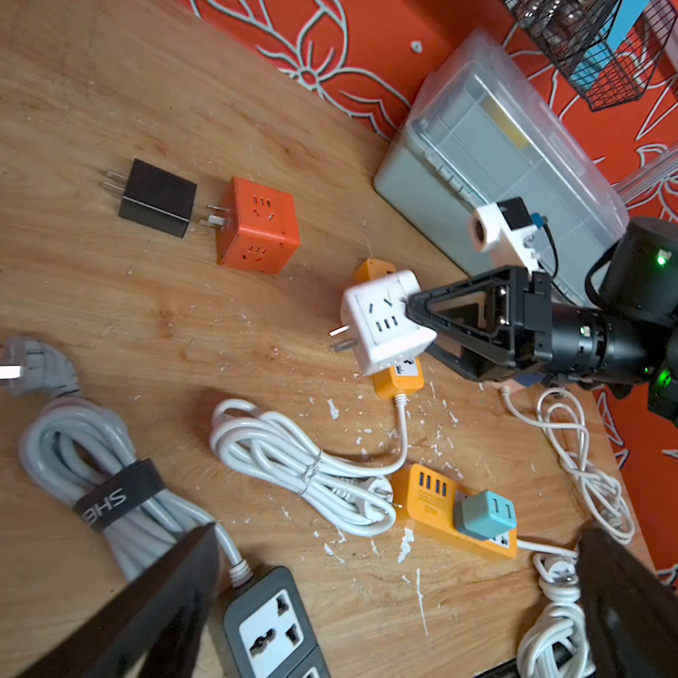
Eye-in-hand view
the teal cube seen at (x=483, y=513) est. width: 5.9 centimeters
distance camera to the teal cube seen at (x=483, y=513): 35.2 centimeters
